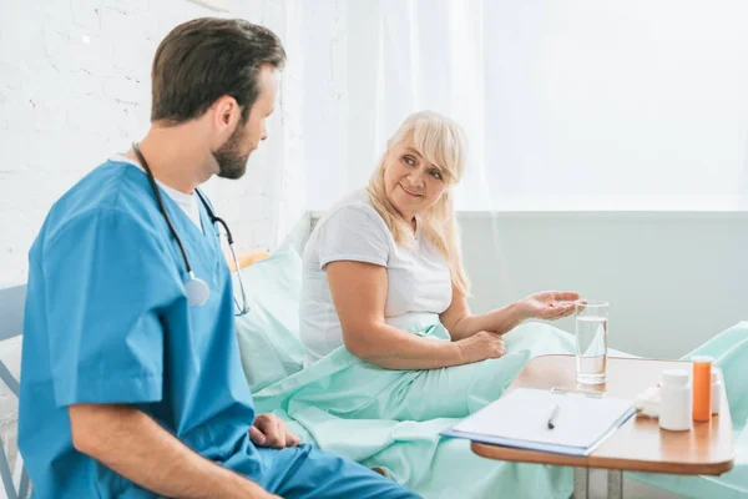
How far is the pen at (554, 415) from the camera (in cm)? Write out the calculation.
Opposite edges: (556, 404), (549, 429)
True size parallel to the image plane ≈ 3.5 cm
Apparent size = √((556 - 549)² + (429 - 404)²) = 26 px
Focal length ≈ 870 px
Distance from the camera = focal length × true size / apparent size = 870 × 3.5 / 26 = 117.1 cm
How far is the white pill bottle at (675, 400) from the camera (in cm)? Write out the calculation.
Opposite edges: (675, 369), (675, 431)
True size parallel to the image plane ≈ 8.2 cm
Apparent size = 431 - 369 = 62 px
Distance from the camera = focal length × true size / apparent size = 870 × 8.2 / 62 = 115.1 cm
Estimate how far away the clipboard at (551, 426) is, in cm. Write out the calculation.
Opposite edges: (441, 433), (636, 410)
True size parallel to the image plane ≈ 26.3 cm
Apparent size = √((636 - 441)² + (433 - 410)²) = 196 px
Distance from the camera = focal length × true size / apparent size = 870 × 26.3 / 196 = 116.7 cm
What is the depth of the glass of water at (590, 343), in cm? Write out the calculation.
Opposite edges: (592, 303), (590, 385)
True size parallel to the image plane ≈ 13.4 cm
Apparent size = √((592 - 590)² + (385 - 303)²) = 82 px
Distance from the camera = focal length × true size / apparent size = 870 × 13.4 / 82 = 142.2 cm
